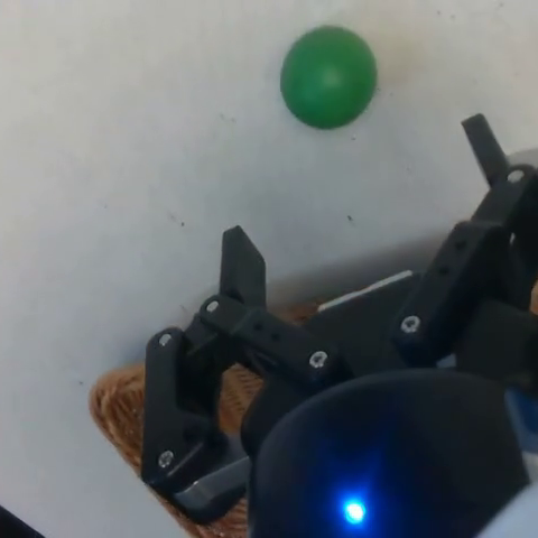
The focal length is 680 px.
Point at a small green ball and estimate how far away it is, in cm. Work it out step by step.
Position in the image: (330, 66)
Endpoints: (328, 27), (328, 128)
Span in pixels = 128 - 27 = 101 px
Real span ≈ 4.2 cm
Distance = focal length × real span / span in pixels = 680 × 4.2 / 101 = 28.3 cm
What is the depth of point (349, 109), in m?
0.295
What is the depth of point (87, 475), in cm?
57.0
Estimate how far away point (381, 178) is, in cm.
35.7
